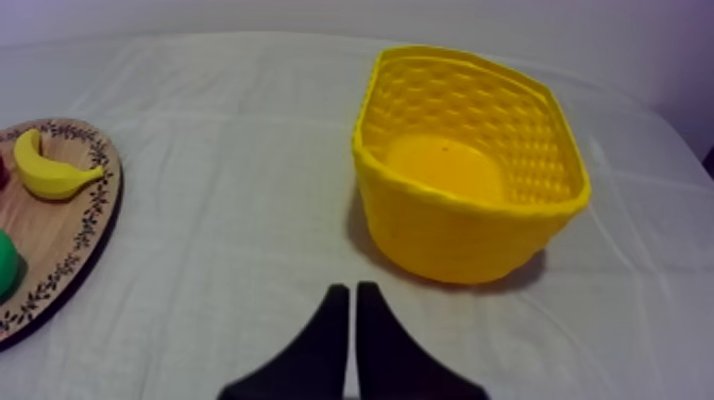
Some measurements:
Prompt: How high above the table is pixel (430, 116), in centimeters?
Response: 2.6 cm

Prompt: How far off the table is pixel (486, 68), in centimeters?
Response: 9.4 cm

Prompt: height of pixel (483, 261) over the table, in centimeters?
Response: 4.2 cm

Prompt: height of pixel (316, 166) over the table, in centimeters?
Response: 0.0 cm

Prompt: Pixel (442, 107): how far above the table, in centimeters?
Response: 3.8 cm

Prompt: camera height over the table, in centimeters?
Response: 26.4 cm

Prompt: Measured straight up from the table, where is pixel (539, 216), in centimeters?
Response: 9.9 cm

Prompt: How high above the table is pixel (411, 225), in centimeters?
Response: 6.5 cm

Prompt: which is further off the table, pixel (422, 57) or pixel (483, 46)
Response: Pixel (422, 57)

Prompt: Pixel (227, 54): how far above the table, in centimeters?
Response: 0.0 cm

